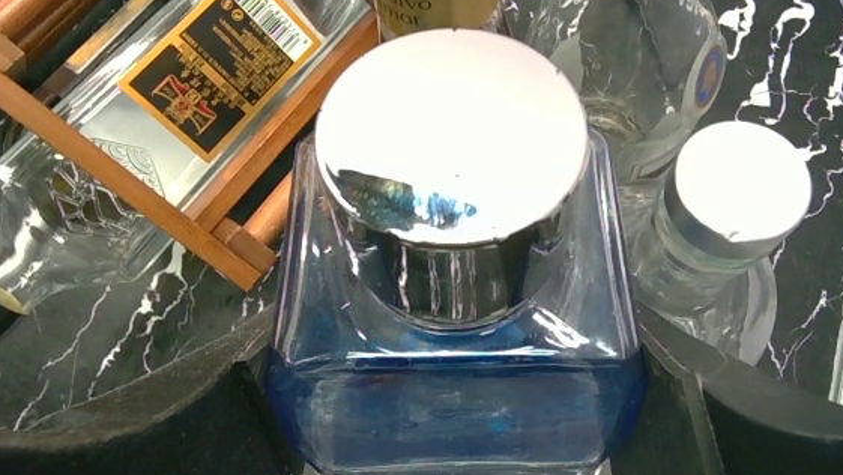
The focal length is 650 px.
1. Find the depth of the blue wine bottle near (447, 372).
97 mm, roughly.
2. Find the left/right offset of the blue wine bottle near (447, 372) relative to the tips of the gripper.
Probably 2 mm left.
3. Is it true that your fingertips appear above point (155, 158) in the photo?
No.
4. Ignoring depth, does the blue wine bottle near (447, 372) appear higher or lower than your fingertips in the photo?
The blue wine bottle near (447, 372) is lower in the photo.
